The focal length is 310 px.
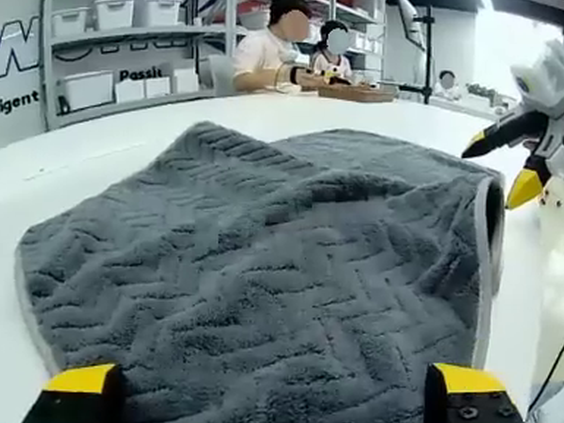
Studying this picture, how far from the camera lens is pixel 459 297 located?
142 millimetres

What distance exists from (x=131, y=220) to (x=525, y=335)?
286mm

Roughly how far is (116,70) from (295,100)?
2.108m

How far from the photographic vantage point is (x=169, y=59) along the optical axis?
2.648 m

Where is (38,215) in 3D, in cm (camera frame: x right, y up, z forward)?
(-24.4, 0.0, 24.2)

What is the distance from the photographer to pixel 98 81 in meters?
1.900

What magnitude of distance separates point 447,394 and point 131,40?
296.6 cm

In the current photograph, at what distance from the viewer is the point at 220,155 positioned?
1.029ft

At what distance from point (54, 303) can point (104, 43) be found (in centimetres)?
281.3

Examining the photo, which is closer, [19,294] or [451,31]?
[19,294]

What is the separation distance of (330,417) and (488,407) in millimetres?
56

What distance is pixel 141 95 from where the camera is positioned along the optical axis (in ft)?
7.112

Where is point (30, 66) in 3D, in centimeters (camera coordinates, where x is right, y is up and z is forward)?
(-199.2, 122.0, 165.7)

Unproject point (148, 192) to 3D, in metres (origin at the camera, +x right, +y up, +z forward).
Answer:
(-0.127, 0.020, 0.276)

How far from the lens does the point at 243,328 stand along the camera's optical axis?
0.134 metres

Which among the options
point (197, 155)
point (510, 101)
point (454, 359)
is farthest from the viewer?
point (510, 101)

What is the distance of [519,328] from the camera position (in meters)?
0.131

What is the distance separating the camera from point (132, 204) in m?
0.254

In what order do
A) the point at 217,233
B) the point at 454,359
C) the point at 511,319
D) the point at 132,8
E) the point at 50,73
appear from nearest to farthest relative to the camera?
the point at 454,359 < the point at 511,319 < the point at 217,233 < the point at 50,73 < the point at 132,8

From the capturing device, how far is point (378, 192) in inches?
9.46

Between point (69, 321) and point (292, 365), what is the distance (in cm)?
11.7

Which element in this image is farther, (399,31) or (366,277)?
(399,31)

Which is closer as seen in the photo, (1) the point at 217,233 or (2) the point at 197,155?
(1) the point at 217,233
